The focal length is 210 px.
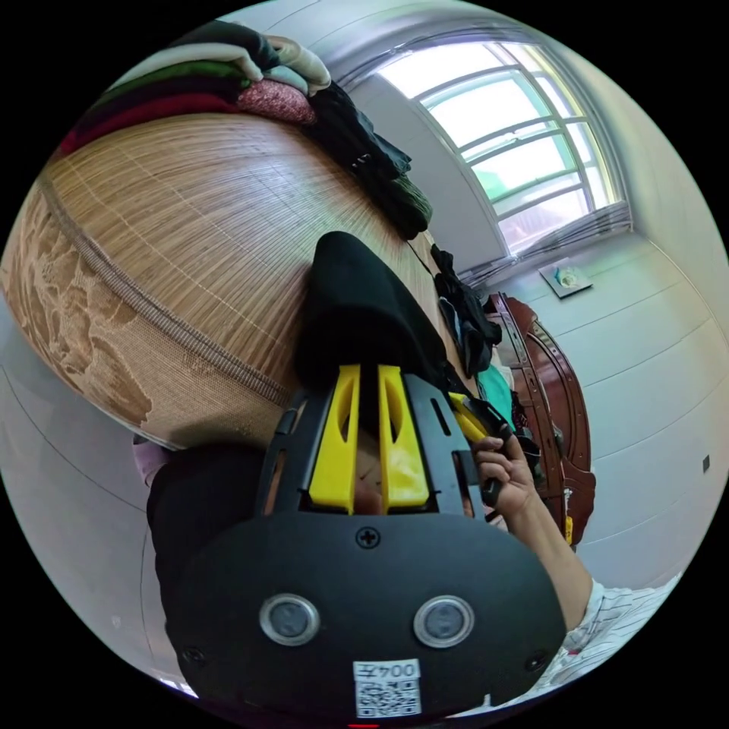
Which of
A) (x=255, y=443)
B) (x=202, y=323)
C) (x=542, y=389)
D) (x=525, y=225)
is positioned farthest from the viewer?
(x=525, y=225)

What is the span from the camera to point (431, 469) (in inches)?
2.65

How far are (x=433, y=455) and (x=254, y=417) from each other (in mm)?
140

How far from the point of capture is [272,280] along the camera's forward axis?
0.190 m

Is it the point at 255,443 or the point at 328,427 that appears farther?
the point at 255,443

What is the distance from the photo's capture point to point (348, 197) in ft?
1.409

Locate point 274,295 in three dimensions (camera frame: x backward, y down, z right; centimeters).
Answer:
(-18.6, -7.2, -8.7)

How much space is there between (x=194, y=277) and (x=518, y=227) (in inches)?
116.03

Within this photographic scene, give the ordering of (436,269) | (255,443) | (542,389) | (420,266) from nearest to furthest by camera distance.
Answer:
(255,443) → (420,266) → (436,269) → (542,389)

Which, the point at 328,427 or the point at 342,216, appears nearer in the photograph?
the point at 328,427

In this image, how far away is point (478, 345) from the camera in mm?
712

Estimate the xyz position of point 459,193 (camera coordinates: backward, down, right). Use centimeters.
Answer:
(-155.6, -174.3, 92.3)

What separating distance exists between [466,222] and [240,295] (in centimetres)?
250.0

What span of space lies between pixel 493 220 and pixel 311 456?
8.865 feet

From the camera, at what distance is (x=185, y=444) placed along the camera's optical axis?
153 mm

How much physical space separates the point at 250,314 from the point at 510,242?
2933 mm

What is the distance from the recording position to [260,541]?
0.042 m

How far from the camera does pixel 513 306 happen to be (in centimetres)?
190.7

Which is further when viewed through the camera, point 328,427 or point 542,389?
point 542,389

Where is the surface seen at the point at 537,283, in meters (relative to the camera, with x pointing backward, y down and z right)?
(-1.886, -1.004, 1.981)

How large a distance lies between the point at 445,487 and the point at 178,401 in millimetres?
183

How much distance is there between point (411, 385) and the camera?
104 mm

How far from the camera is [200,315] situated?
0.413ft
